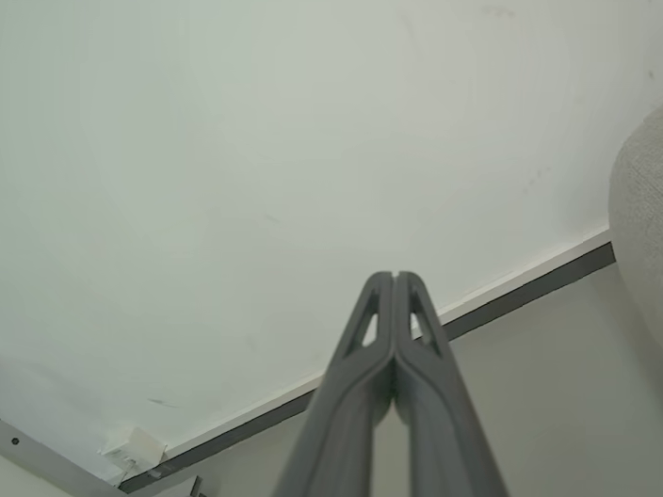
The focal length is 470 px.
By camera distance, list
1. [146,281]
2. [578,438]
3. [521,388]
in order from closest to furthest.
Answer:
[578,438] < [521,388] < [146,281]

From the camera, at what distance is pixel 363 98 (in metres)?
0.61

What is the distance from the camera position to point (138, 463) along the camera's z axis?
3.365 feet

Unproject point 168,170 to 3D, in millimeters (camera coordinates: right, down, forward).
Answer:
(-234, -112, 701)

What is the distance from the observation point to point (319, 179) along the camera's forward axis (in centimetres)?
67.9

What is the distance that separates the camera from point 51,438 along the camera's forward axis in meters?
1.09

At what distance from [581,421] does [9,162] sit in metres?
0.88

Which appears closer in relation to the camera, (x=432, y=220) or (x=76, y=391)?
(x=432, y=220)

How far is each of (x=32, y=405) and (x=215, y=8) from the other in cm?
90.6

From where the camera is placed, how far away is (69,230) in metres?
0.78

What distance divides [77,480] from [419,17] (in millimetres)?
975

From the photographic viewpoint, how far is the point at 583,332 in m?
0.64

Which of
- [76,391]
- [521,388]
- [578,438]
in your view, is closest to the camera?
[578,438]

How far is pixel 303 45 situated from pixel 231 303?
0.44m

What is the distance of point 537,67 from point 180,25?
448 mm

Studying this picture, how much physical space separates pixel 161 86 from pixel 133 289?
14.15 inches

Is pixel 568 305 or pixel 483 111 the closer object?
pixel 483 111

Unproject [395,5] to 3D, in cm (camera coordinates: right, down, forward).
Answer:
(7.4, -29.2, 54.5)

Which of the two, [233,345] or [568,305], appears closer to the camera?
[568,305]

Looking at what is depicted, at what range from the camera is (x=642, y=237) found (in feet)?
1.06

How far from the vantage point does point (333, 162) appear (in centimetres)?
66.3

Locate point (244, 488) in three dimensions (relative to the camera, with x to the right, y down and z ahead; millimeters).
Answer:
(-169, 464, 904)

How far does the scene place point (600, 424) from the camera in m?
0.53
